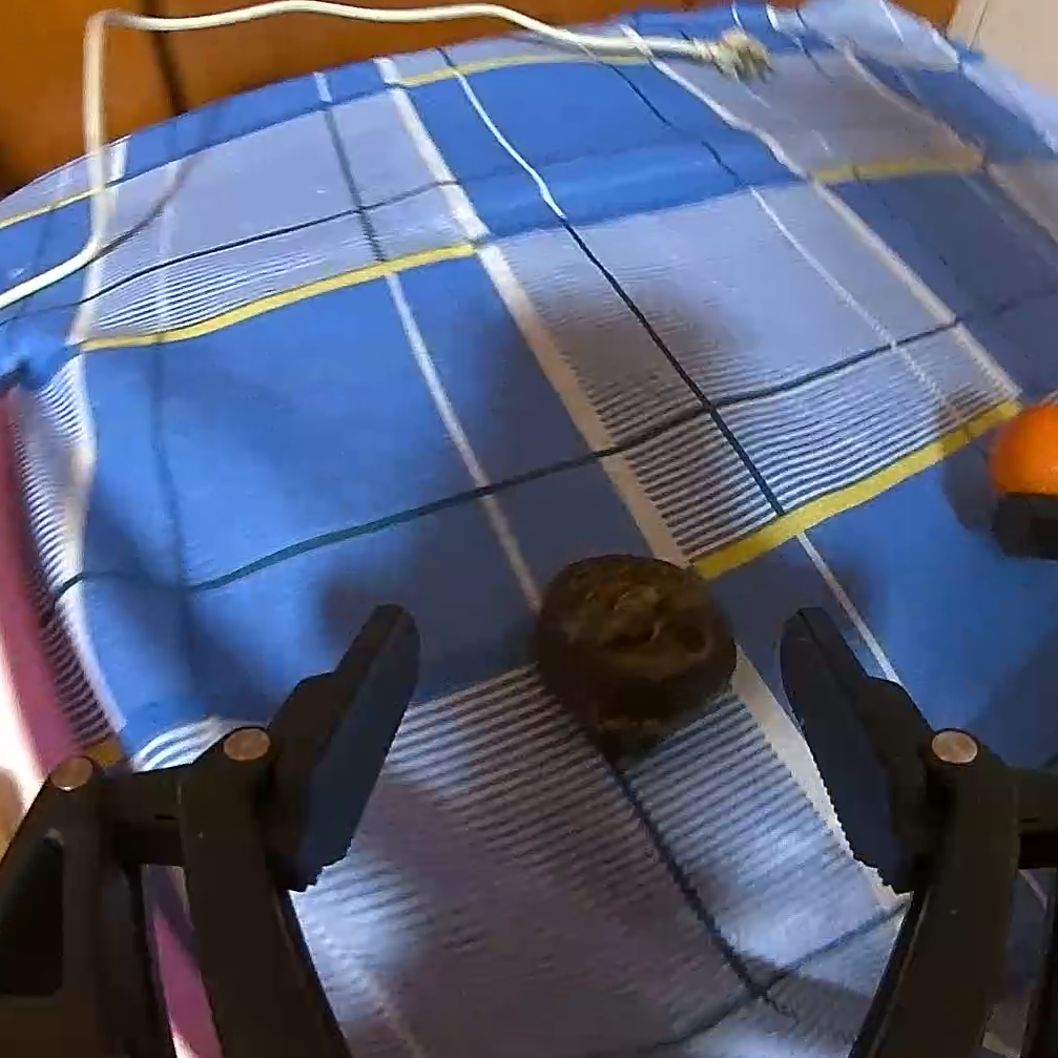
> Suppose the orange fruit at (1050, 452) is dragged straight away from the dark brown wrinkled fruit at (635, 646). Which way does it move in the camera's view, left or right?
Right
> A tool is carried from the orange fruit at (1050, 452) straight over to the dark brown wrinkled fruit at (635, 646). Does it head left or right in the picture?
Left
